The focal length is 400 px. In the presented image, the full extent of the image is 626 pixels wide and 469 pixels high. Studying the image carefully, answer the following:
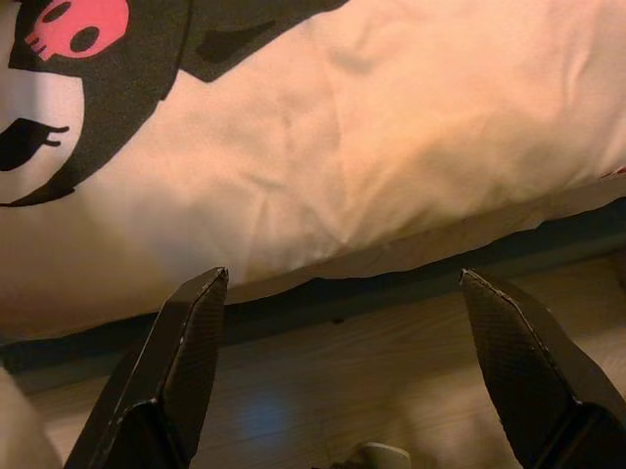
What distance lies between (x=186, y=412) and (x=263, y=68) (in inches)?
4.35

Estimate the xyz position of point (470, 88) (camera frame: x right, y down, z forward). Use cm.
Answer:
(5.5, -5.0, 14.0)

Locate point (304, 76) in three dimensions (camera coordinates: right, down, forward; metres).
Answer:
(-0.003, -0.054, 0.139)

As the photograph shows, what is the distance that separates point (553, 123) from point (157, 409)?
5.93 inches

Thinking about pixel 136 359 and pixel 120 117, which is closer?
pixel 136 359

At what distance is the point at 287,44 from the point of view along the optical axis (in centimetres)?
14.0

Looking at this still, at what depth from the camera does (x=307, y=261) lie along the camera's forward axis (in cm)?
15.3

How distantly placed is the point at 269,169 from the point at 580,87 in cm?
11.3

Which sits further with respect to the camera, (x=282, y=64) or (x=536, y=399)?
(x=282, y=64)

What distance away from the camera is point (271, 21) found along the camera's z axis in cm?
14.8

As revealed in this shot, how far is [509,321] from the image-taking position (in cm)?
8.7

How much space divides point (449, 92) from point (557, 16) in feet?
0.159

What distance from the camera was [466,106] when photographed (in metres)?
0.140

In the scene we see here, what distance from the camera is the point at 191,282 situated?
0.323 feet

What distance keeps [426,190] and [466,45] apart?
5.2cm

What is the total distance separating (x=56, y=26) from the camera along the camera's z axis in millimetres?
154

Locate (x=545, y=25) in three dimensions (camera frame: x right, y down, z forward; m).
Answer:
(0.083, -0.073, 0.142)

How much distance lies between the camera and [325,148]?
14.1cm

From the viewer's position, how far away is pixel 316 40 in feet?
0.462

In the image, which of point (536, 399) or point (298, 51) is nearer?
point (536, 399)

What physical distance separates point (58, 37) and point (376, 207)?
136 mm
